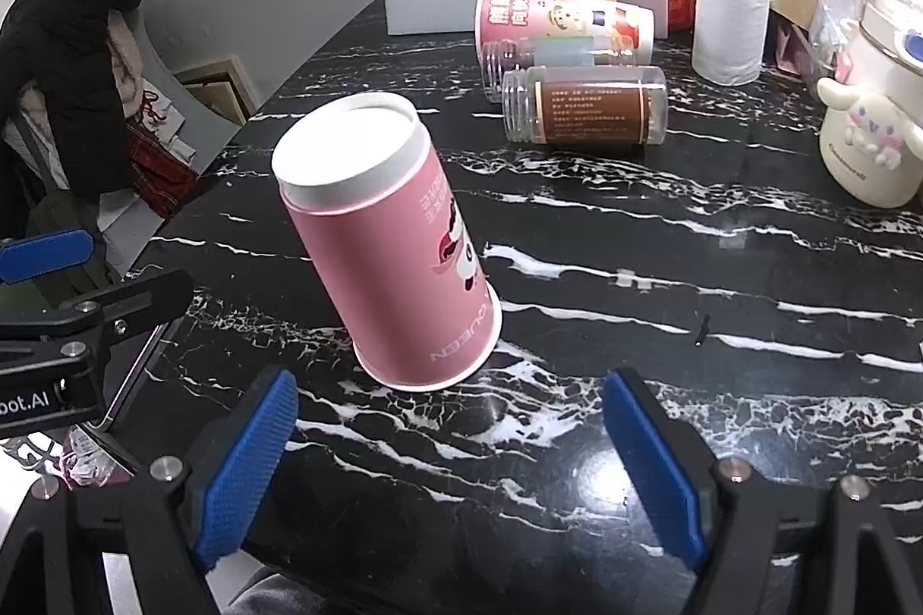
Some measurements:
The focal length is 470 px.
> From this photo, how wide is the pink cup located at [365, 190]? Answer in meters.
Around 0.064 meters.
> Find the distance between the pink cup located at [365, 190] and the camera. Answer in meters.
Around 0.159 meters.
